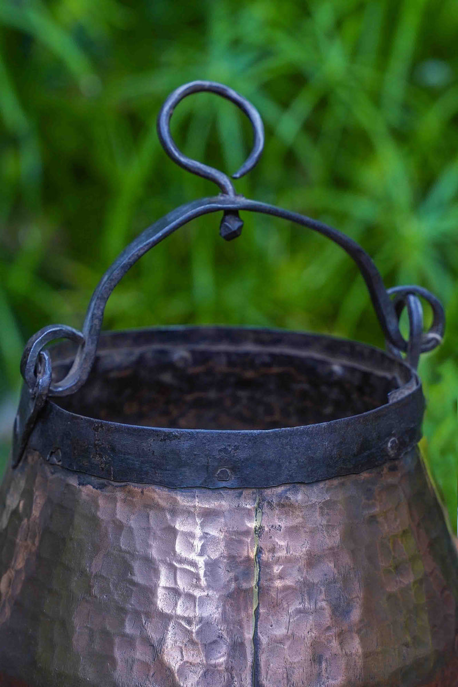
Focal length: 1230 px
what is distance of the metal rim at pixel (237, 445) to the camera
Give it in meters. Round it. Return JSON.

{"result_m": 0.60}

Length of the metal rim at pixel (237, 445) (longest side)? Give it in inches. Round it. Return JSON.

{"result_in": 8}

